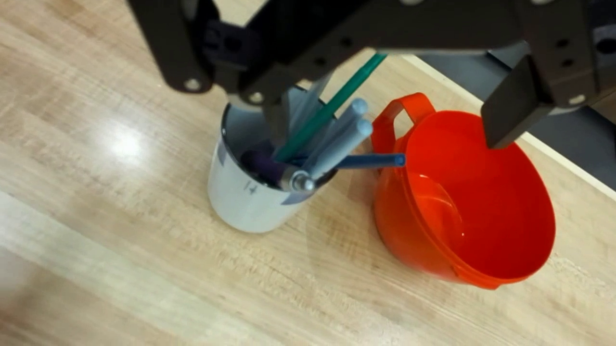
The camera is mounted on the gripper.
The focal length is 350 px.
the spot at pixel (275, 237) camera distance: 29.2 cm
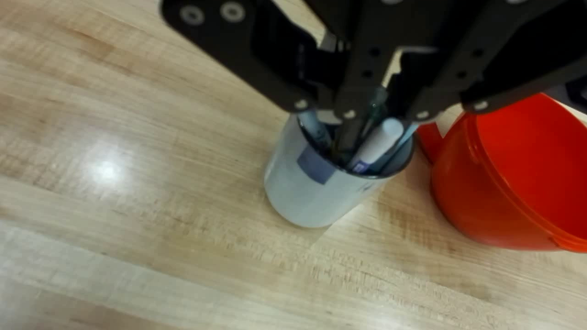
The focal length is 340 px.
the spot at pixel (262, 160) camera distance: 23.7 cm
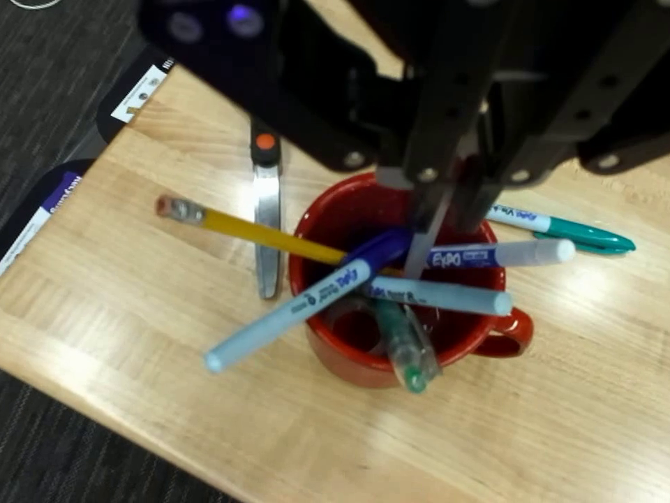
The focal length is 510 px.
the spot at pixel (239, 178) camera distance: 32.0 cm
